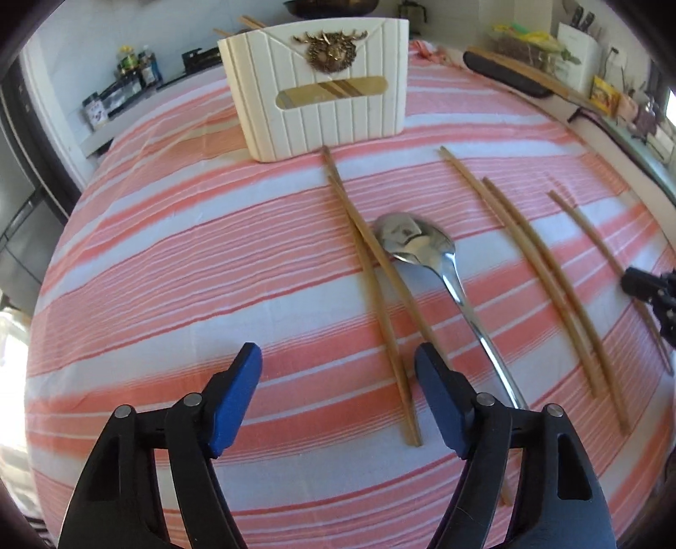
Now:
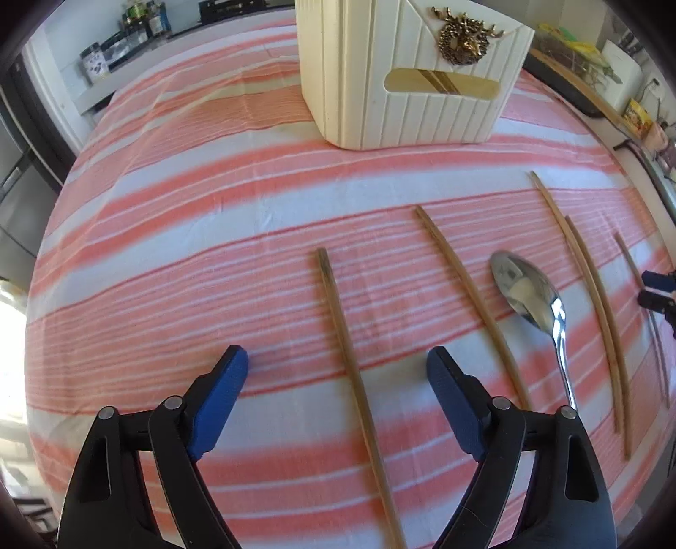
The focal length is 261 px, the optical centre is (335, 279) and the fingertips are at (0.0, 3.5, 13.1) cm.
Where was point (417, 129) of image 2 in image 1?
[319, 134]
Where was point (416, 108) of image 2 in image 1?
[311, 117]
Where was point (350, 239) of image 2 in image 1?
[252, 220]
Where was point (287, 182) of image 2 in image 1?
[217, 191]
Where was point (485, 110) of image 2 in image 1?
[380, 104]
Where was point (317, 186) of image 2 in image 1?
[236, 190]
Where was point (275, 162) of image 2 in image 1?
[214, 179]
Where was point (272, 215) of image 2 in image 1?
[203, 213]
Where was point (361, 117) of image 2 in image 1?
[267, 135]
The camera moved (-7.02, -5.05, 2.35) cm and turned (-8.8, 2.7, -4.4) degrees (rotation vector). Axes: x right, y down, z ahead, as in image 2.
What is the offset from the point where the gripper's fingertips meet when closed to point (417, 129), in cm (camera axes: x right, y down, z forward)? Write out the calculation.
Match in image 1: (319, 134)
Lens distortion: too large to triangulate
Estimated depth ≈ 15.7 cm
Right of the camera ≈ 5.8 cm
Down from the camera ≈ -10.7 cm
From the fingertips = (right, down, depth) − fingertips = (5.8, -10.7, 15.7) − (0.0, 3.5, 13.1) = (5.8, -14.2, 2.6) cm
Would closing now pinch that exact spot? no
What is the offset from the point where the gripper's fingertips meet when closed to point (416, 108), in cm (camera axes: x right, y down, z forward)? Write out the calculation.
Match in image 1: (311, 117)
Lens distortion: too large to triangulate
Estimated depth ≈ 14.0 cm
Right of the camera ≈ 5.4 cm
Down from the camera ≈ -11.3 cm
From the fingertips = (right, down, depth) − fingertips = (5.4, -11.3, 14.0) − (0.0, 3.5, 13.1) = (5.4, -14.8, 0.9) cm
Would closing now pinch that exact spot? no
